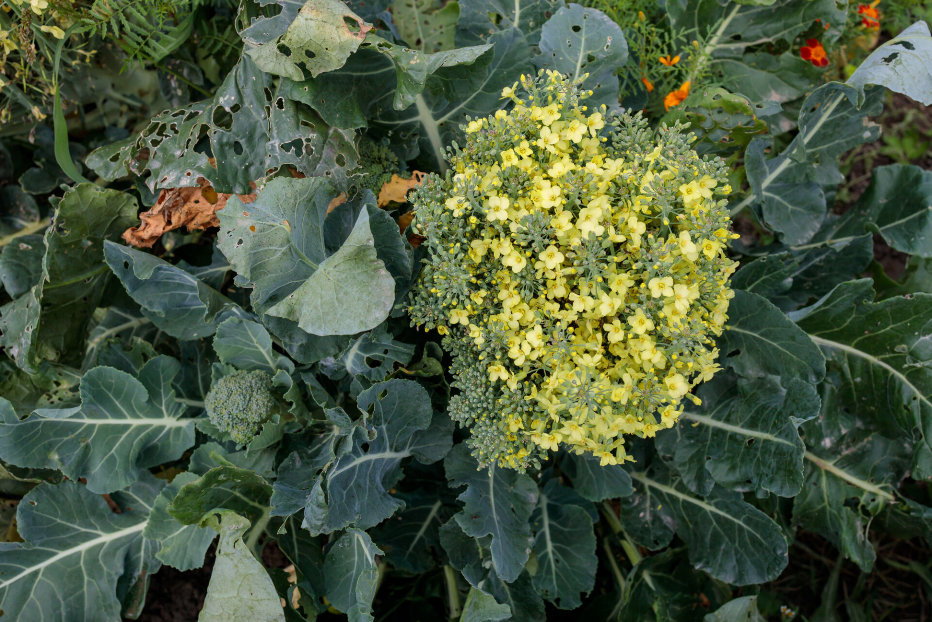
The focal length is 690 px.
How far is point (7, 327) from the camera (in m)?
0.551
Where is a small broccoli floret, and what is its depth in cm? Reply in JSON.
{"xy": [241, 404], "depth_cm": 50.0}
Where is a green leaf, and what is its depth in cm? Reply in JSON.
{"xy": [232, 139], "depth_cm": 51.7}
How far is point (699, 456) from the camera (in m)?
0.556
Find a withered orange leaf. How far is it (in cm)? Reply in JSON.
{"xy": [180, 213], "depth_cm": 54.7}
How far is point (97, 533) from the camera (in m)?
0.578
